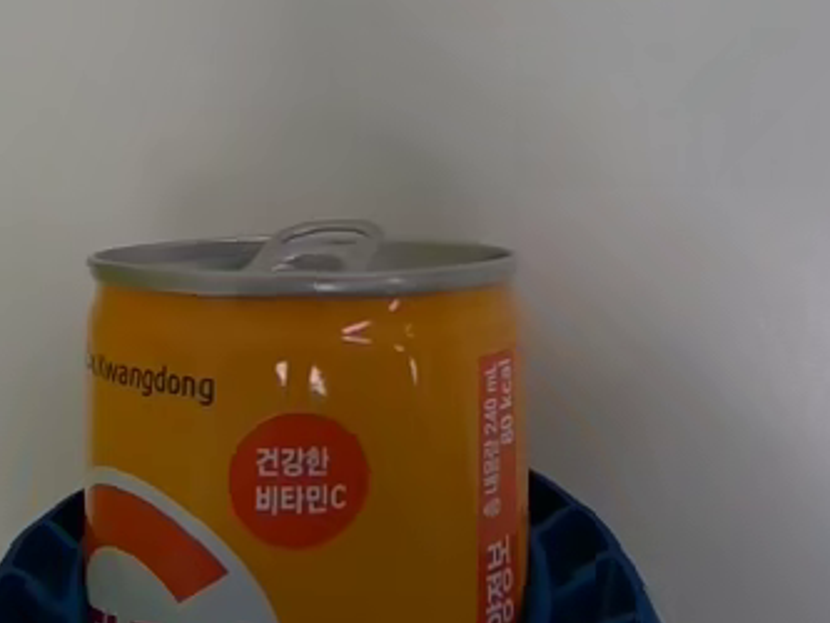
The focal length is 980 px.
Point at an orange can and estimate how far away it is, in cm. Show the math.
Pixel: (302, 537)
Edges: (90, 605), (522, 605)
Apparent size = 522 - 90 = 432 px
True size: about 4.9 cm
Depth = focal length * true size / apparent size = 980 * 4.9 / 432 = 11.1 cm
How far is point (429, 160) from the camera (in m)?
0.153
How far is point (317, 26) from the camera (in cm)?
16.0
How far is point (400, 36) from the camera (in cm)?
15.5
